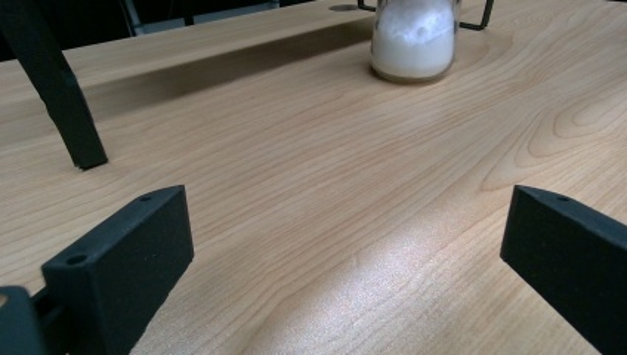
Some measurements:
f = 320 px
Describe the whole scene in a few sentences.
A light wooden surface with visible grain fills most of the view, with the dark jaws of a gripper at the left and right edges. A clear container with something white inside stands near the top, partly cut off by the edge of the photo. A black leg-like post rests on the surface at the upper left.
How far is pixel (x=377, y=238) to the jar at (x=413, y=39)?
24.4 centimetres
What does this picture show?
It shows a mostly empty wood-grain tabletop seen between two gripper jaws, with a clear container of something white near the top edge.
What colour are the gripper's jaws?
The gripper's jaws are black or very dark grey.
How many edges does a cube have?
A cube has twelve edges.
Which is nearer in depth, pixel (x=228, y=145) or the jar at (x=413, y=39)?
Pixel (x=228, y=145)
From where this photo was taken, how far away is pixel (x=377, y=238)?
19.2 centimetres
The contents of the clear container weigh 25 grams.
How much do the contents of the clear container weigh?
The contents of the clear container weigh 25 grams.
